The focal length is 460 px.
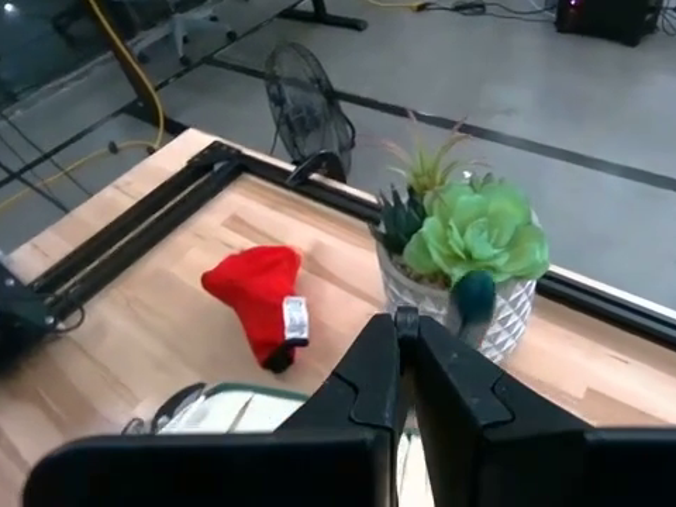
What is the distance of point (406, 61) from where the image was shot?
2.769 meters

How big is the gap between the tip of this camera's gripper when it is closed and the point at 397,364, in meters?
0.030

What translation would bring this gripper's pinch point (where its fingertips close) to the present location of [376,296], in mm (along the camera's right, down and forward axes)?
(25, 28, 387)

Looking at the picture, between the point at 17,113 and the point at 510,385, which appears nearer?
the point at 510,385

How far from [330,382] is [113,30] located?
2630mm

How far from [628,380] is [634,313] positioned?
0.066 m

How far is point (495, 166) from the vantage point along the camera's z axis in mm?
1991

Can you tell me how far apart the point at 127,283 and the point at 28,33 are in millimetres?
3638

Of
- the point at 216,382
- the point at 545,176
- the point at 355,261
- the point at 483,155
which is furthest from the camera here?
the point at 483,155

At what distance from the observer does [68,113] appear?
3048 millimetres

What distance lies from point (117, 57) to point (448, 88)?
170.3 cm

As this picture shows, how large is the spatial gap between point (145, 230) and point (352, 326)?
0.334 m

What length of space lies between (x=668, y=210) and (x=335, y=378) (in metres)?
2.020

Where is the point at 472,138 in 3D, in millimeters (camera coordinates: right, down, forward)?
(646, -549, 2150)

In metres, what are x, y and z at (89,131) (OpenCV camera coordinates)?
(-1.485, -0.730, 2.822)

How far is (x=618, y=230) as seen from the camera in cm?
162.5

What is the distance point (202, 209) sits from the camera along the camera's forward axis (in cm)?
65.6

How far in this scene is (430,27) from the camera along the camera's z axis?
3015 mm

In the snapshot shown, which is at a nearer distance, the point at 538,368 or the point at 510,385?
the point at 510,385

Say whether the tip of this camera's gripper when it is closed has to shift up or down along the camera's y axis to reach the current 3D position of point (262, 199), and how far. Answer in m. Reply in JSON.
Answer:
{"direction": "up", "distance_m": 0.094}

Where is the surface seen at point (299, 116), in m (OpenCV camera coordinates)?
(-0.140, -0.507, 1.702)

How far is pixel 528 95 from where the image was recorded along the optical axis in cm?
231.3

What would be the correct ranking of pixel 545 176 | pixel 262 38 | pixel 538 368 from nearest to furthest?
pixel 538 368
pixel 545 176
pixel 262 38

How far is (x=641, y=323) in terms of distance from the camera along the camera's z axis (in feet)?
1.304

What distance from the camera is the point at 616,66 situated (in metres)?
2.336

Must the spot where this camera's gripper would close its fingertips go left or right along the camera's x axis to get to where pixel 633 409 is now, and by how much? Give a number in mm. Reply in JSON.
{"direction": "right", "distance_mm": 229}

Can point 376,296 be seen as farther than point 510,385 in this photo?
Yes
